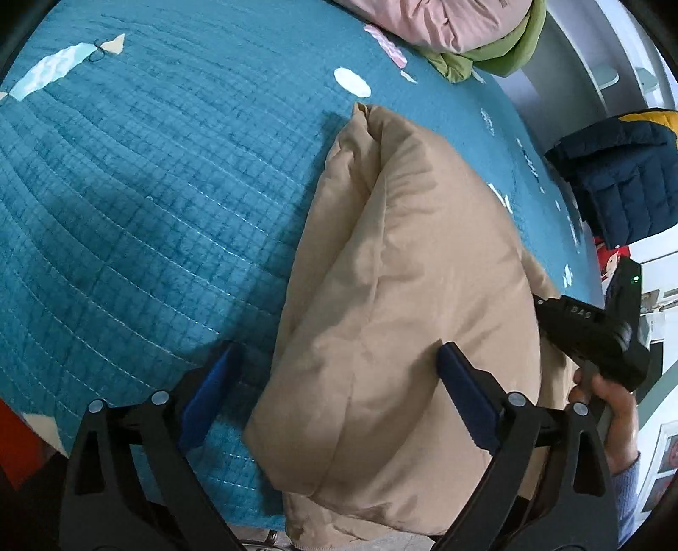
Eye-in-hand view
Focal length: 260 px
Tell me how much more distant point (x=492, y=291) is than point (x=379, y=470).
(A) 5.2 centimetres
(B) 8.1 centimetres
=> (A) 5.2 centimetres
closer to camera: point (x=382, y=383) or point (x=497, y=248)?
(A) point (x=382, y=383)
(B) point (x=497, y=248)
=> (A) point (x=382, y=383)
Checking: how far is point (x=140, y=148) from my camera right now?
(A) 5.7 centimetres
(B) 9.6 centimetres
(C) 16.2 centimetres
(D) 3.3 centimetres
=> (B) 9.6 centimetres
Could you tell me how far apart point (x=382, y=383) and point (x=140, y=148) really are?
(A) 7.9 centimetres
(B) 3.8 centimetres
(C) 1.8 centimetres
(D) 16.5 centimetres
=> (D) 16.5 centimetres
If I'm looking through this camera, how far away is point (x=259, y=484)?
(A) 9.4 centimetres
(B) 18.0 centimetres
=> (A) 9.4 centimetres
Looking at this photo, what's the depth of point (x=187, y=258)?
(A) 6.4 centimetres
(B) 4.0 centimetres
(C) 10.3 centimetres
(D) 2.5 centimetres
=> (C) 10.3 centimetres
